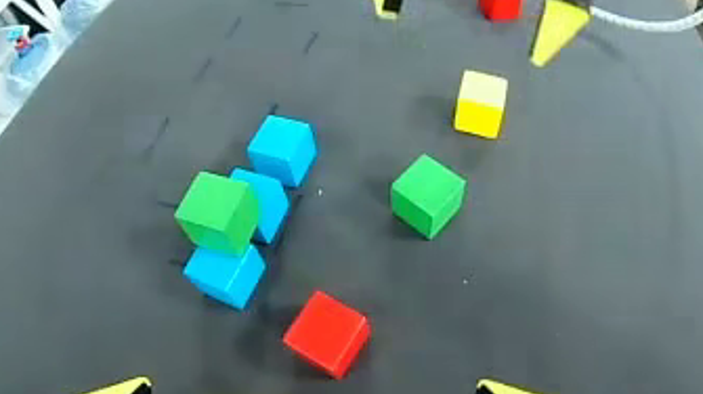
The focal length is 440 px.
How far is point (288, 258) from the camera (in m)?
0.259
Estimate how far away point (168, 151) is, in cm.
31.7
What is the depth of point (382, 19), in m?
0.356
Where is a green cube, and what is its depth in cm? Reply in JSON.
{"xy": [219, 210], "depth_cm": 21.3}
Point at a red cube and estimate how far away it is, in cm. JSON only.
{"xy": [326, 332], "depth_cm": 20.5}
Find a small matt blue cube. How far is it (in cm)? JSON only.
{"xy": [271, 193], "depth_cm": 25.1}
